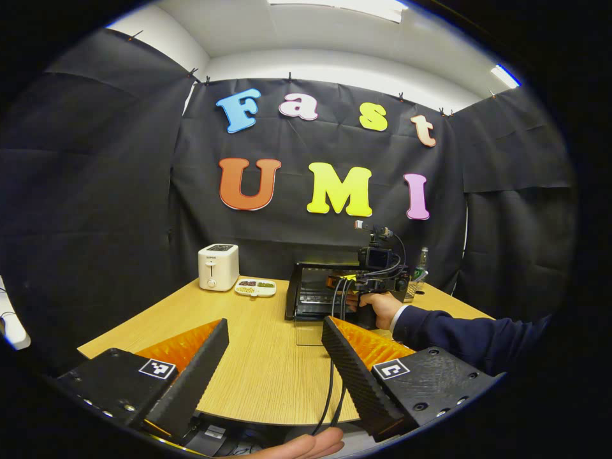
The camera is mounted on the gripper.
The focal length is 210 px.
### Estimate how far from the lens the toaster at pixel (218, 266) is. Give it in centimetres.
63.5

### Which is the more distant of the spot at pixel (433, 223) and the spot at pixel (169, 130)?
spot at pixel (433, 223)

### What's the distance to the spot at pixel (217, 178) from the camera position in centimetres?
94.2

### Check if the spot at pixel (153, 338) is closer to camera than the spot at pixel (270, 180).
yes

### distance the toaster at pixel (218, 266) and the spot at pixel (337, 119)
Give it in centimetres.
109.3

